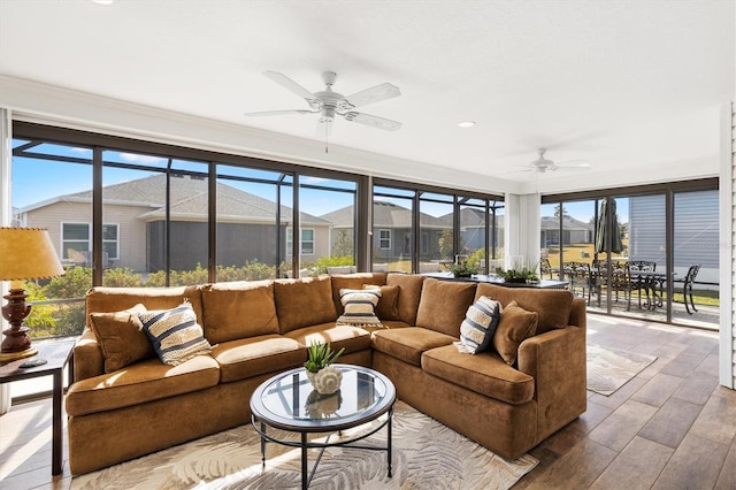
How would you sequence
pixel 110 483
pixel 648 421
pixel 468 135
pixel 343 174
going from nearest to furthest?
1. pixel 110 483
2. pixel 648 421
3. pixel 468 135
4. pixel 343 174

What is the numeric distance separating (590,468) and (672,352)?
329cm

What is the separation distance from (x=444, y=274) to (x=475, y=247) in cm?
246

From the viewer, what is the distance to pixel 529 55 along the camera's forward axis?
2.43 meters

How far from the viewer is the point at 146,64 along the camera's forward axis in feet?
8.52

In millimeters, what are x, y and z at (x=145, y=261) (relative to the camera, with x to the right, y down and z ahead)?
(-2330, 175, 3736)

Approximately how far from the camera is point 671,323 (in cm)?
588

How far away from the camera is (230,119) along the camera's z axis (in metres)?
3.76

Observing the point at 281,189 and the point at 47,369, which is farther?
the point at 281,189

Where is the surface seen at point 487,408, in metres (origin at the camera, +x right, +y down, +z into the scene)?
(0.78, 1.07, 2.33)

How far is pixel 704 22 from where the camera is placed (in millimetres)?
2035

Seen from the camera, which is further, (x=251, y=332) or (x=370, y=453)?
(x=251, y=332)

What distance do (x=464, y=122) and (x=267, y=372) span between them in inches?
123

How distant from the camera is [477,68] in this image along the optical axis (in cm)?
262

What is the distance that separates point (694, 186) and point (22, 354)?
8.23 meters

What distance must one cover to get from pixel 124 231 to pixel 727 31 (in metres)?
4.97

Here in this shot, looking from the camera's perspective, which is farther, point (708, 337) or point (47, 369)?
point (708, 337)

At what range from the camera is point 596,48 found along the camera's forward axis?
2330 mm

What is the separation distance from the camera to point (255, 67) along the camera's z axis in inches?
104

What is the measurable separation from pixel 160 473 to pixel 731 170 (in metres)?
5.16

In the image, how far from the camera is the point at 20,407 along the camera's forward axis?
299cm

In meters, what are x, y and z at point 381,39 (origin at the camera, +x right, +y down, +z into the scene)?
(0.08, -1.29, 2.24)

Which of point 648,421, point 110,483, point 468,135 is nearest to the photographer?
point 110,483
